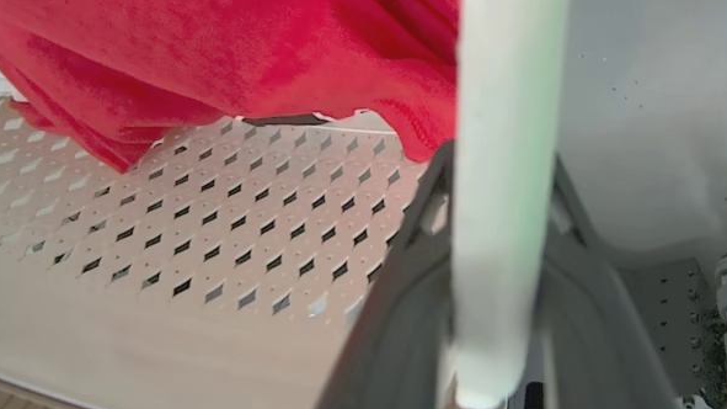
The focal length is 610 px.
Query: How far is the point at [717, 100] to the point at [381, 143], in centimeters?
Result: 16.2 centimeters
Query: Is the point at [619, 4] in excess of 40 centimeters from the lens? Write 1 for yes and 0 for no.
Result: 0
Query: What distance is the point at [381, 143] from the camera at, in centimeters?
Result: 26.2 centimeters
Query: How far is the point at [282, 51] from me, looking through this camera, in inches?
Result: 8.2 inches
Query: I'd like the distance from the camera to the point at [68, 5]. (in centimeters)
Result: 21.3 centimeters
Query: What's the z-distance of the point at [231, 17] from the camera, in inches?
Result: 8.1 inches
